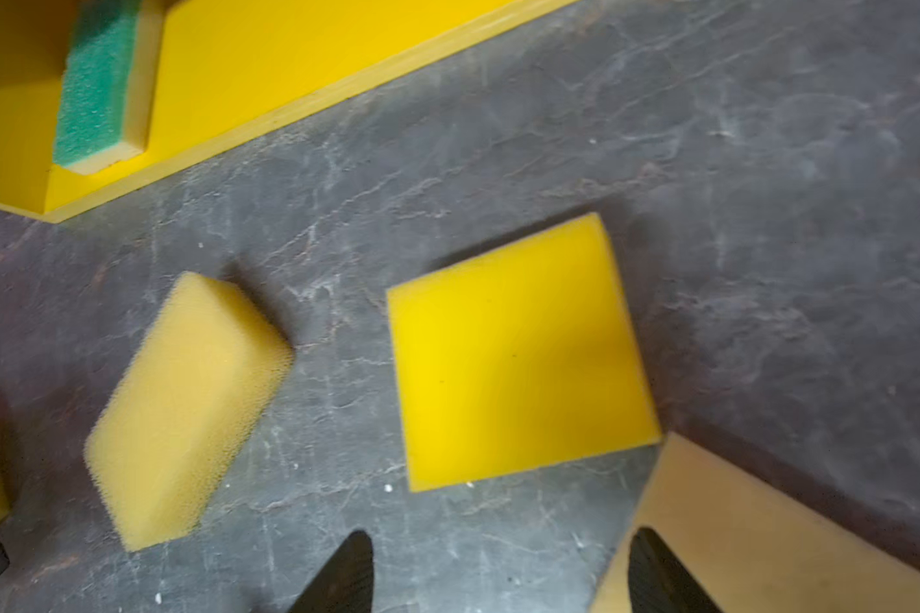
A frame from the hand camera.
Nudging the tan sponge @ 824,576 sideways with fingers on its right side in the camera's view: away from the gripper or toward the gripper? Answer: toward the gripper
Suppose a hand presses on the camera-view left side of the tan sponge @ 824,576 and shoves it sideways; will the tan sponge @ 824,576 go toward the gripper or away from the gripper? Answer: away from the gripper
